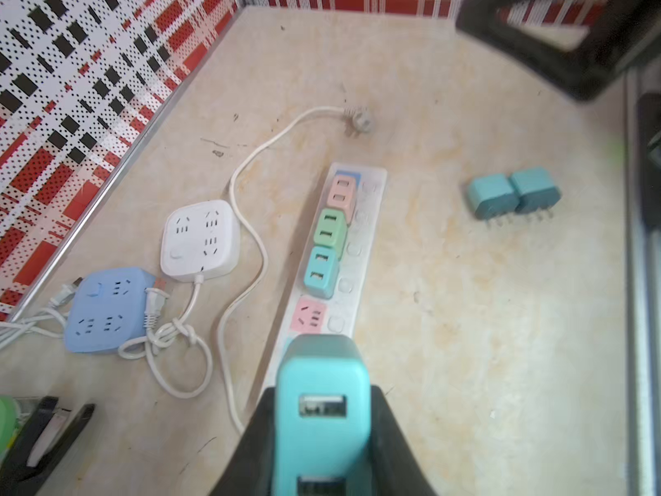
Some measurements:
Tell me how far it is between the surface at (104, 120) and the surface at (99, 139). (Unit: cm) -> Roughly 3.3cm
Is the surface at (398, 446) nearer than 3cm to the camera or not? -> No
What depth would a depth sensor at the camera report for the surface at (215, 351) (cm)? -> Roughly 33.3cm
